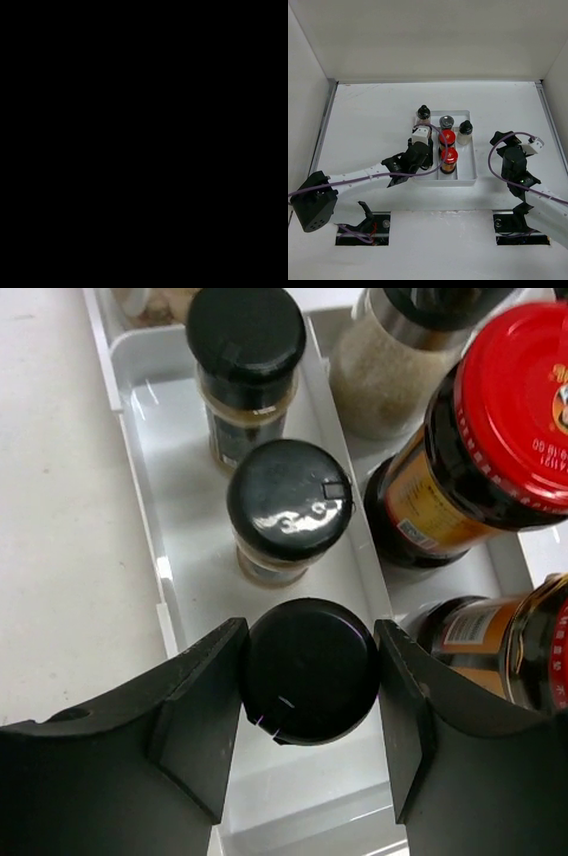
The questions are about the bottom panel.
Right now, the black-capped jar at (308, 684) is 0.028 meters from the gripper tips.
